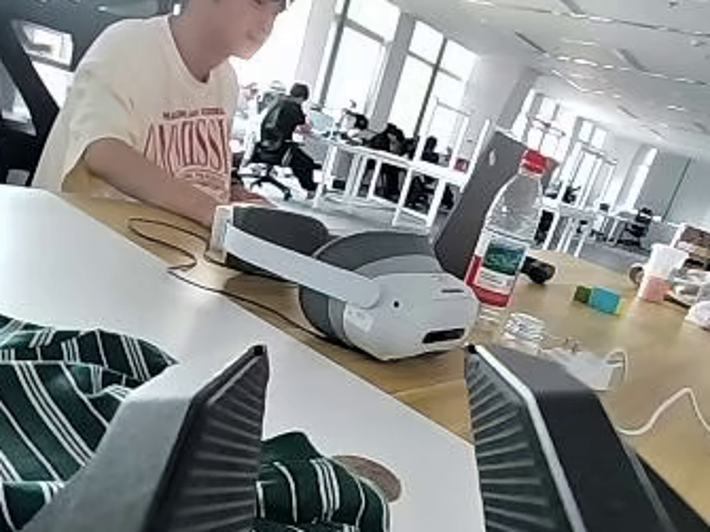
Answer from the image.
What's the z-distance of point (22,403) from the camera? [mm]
About 346 mm
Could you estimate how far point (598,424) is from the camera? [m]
About 0.068 m
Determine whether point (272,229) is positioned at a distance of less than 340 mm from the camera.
No
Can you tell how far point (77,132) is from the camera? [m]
About 0.985 m
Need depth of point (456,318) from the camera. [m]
About 0.585 m
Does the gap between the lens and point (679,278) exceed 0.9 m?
Yes
